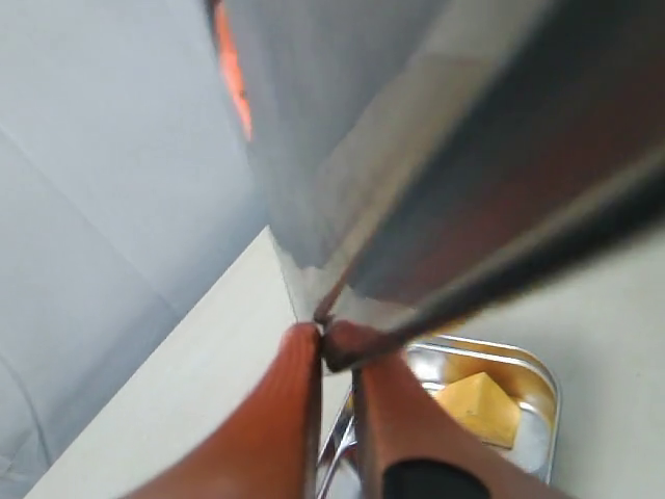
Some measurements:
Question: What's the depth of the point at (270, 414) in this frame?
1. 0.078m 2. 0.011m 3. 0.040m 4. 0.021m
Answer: 1. 0.078m

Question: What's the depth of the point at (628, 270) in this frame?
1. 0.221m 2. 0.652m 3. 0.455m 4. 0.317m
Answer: 3. 0.455m

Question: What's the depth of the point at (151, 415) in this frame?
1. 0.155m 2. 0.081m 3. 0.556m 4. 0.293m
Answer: 3. 0.556m

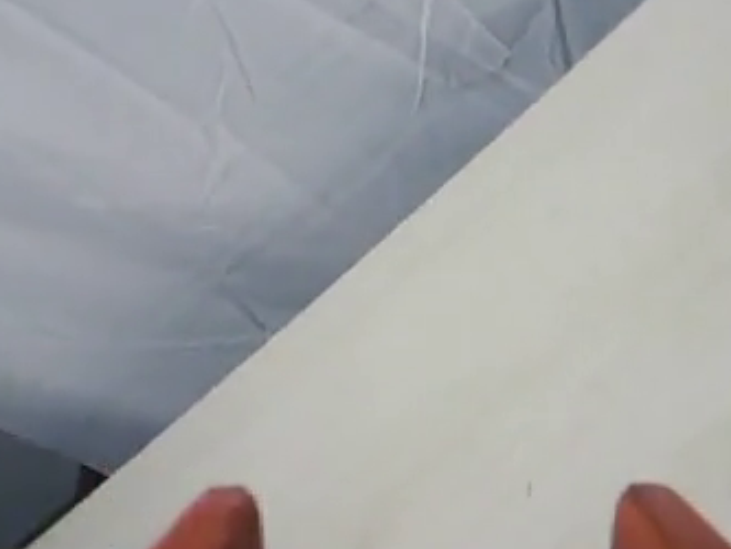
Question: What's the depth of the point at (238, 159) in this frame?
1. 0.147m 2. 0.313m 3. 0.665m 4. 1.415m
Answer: 3. 0.665m

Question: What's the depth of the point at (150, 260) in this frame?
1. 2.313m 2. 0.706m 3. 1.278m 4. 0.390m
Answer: 2. 0.706m

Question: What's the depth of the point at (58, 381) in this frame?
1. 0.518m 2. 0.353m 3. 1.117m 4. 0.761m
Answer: 4. 0.761m

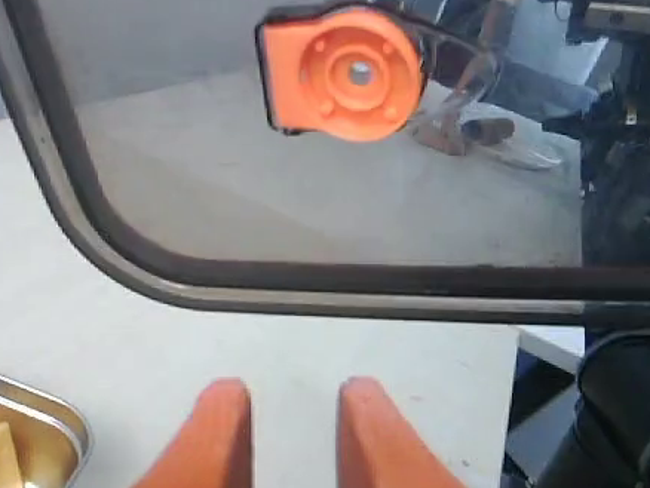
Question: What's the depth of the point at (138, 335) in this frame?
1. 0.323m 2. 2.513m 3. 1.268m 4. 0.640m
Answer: 4. 0.640m

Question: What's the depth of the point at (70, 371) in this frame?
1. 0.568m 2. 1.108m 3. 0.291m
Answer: 1. 0.568m

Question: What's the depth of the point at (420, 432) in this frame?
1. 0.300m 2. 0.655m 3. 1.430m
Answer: 2. 0.655m

